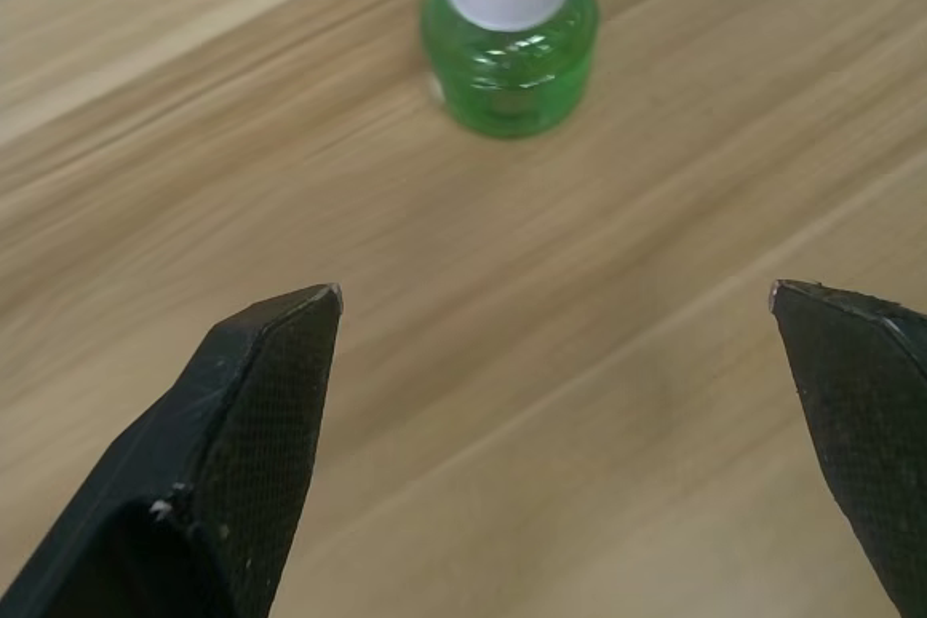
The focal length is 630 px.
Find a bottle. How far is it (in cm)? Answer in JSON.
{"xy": [510, 19], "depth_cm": 14.0}
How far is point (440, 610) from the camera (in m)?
0.141
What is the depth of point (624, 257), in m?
0.166
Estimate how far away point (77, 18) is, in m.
0.197
